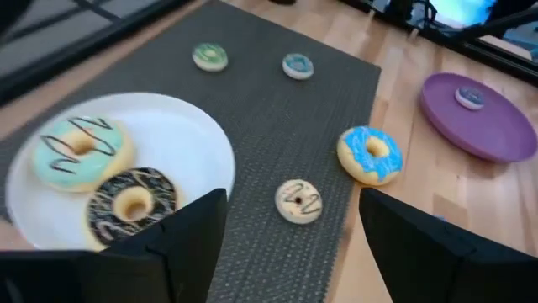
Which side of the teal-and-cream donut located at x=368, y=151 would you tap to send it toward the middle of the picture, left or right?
Right

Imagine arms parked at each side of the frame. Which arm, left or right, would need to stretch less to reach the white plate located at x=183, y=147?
Left

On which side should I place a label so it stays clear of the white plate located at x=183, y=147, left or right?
Right

